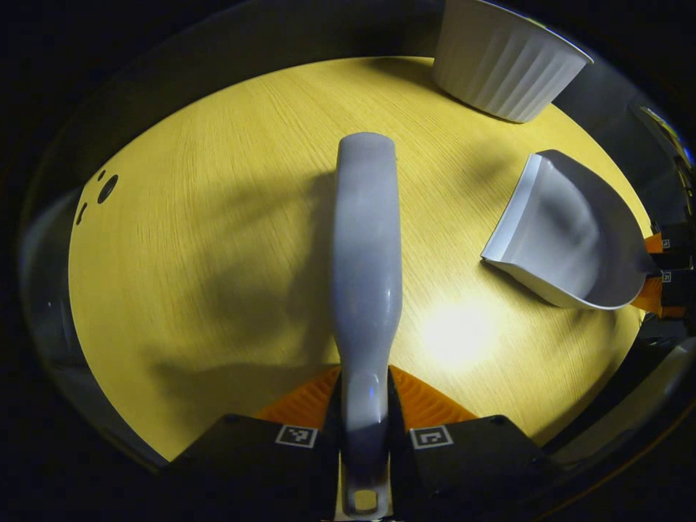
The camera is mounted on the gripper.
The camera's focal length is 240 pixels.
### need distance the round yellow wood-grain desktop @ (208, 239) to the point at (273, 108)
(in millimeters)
196

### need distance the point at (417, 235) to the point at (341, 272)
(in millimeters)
87

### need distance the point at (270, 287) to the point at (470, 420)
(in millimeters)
151

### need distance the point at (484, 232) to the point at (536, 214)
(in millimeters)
79

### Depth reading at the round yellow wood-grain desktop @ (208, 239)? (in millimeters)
168

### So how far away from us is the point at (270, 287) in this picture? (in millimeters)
159

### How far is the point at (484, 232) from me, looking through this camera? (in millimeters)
172

